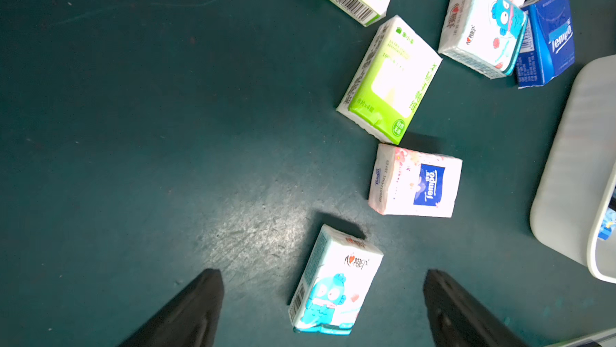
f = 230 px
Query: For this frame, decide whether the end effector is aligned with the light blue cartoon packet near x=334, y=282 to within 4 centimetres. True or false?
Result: False.
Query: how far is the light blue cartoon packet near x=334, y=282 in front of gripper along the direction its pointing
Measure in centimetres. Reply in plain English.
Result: The gripper's remaining advance to be level with the light blue cartoon packet near x=334, y=282 is 5.4 centimetres.
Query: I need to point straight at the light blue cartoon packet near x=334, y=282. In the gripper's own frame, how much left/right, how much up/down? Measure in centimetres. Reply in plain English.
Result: The sideways and vertical offset from the gripper's axis to the light blue cartoon packet near x=334, y=282 is 0.7 centimetres to the right and 7.3 centimetres down.
